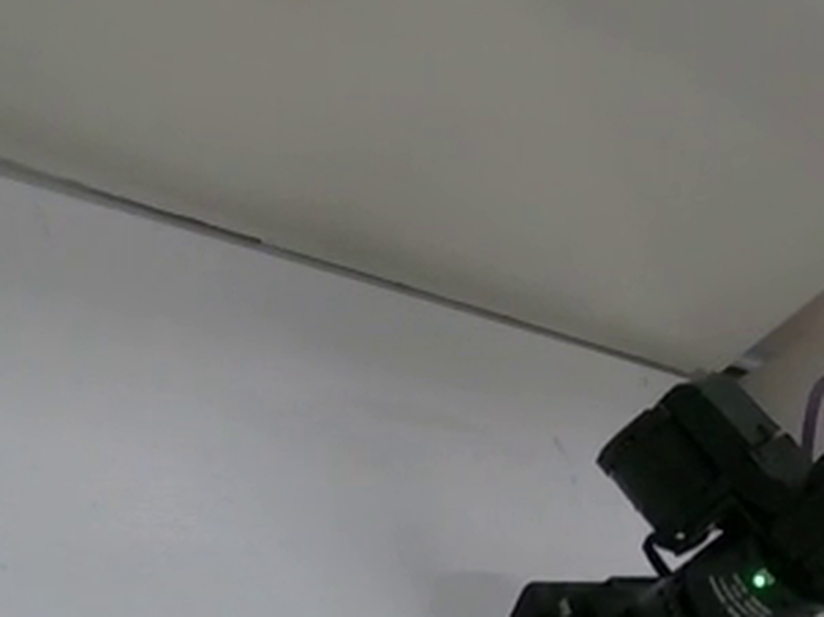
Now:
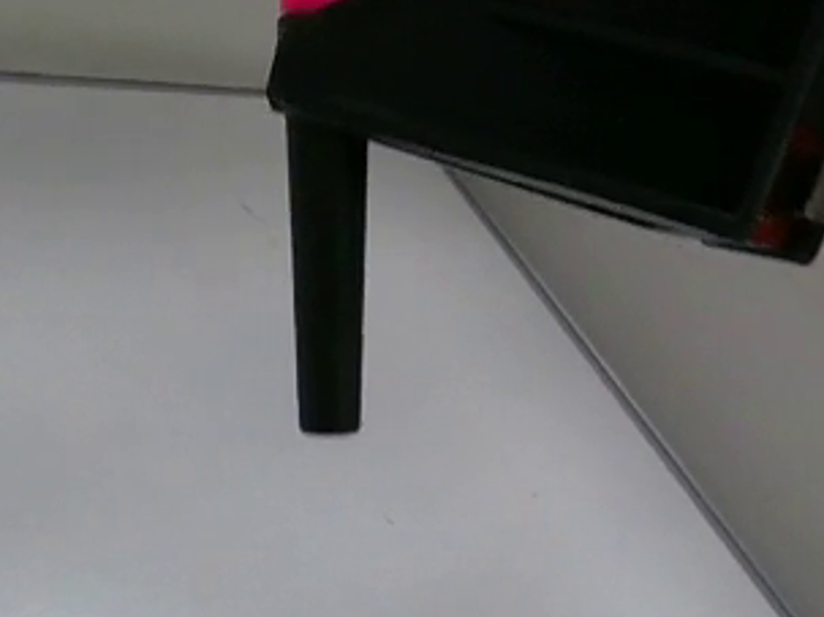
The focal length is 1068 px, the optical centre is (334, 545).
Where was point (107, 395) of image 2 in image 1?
[391, 565]
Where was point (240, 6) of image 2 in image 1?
[600, 272]
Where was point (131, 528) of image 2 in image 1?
out of view
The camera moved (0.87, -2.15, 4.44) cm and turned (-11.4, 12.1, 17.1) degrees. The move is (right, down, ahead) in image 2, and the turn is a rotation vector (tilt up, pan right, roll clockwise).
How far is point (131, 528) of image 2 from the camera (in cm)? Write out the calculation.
Same point in image 1: out of view, so can't triangulate
Depth ≈ 54.1 cm
